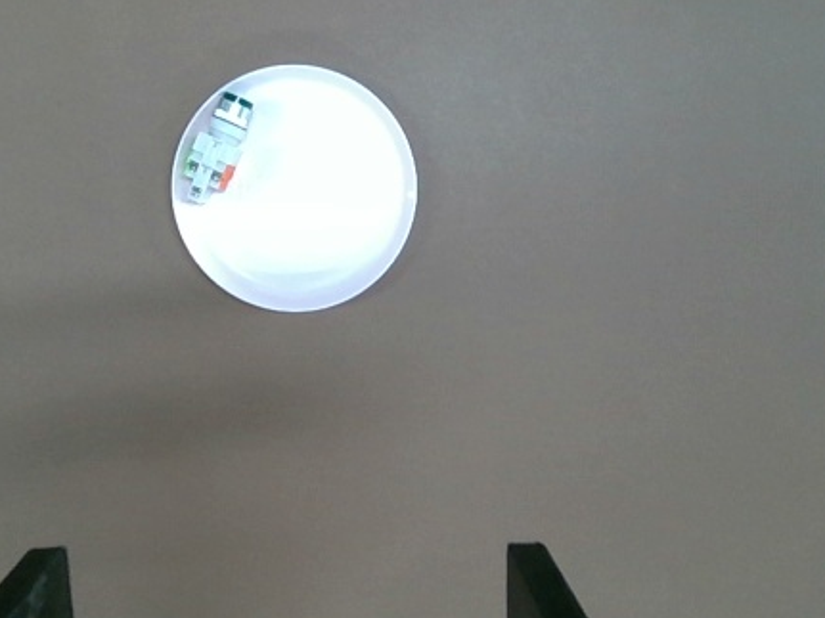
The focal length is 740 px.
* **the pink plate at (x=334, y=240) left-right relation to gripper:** Right.
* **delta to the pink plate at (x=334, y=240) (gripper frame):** Right by 0.012 m / up by 0.050 m / forward by 0.423 m.
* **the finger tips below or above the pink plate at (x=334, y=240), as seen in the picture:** Below.
